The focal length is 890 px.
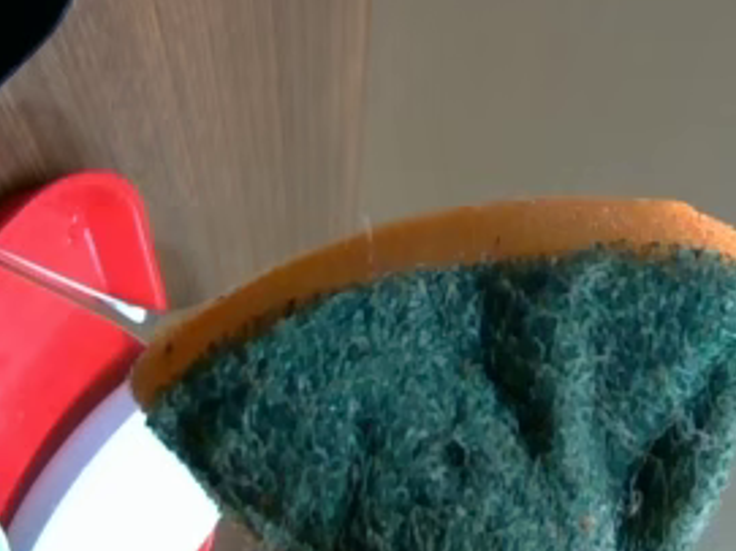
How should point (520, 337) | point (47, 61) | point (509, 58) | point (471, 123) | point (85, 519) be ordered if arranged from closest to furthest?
point (520, 337)
point (47, 61)
point (85, 519)
point (509, 58)
point (471, 123)

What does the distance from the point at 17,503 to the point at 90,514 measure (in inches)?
2.61

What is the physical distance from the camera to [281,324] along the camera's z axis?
0.071 m

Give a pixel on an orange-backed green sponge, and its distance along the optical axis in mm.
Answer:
[490,470], 67 mm

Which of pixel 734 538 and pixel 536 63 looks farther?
pixel 734 538

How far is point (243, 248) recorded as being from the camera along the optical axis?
1.651 feet

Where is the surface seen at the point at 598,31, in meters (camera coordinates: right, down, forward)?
(0.119, -0.126, 0.449)

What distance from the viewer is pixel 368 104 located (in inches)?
22.72

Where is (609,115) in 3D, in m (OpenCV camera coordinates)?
(0.135, -0.090, 0.483)

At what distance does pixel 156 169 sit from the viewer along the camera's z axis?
0.386 metres

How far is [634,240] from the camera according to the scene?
0.233 feet

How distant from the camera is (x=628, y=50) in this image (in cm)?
44.7

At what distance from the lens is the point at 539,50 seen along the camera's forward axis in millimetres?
478

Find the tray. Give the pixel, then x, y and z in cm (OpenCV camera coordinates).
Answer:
(58, 305), at (-11.0, 1.2, 34.9)

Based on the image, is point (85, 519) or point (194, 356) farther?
point (85, 519)

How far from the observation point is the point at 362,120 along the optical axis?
0.588 m

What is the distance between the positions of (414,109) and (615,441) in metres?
0.504

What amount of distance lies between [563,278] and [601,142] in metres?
0.452

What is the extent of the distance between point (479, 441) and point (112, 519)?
441 millimetres
